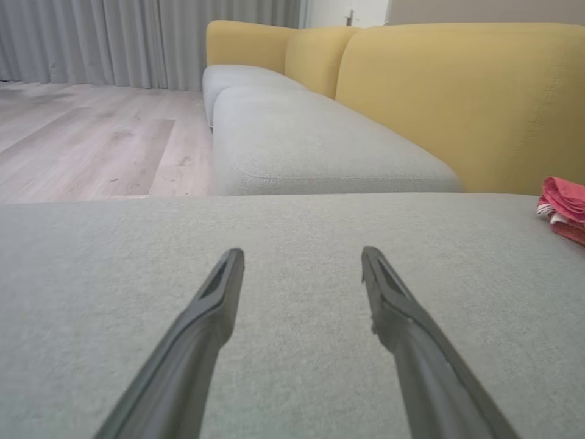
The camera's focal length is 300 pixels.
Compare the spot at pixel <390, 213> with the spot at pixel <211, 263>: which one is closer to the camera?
the spot at pixel <211, 263>
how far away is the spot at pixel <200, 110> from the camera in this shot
246.2 centimeters
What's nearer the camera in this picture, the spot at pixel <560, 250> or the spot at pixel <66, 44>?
the spot at pixel <560, 250>
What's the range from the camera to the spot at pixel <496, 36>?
68.9 centimeters
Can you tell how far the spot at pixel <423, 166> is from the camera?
67.4 centimeters
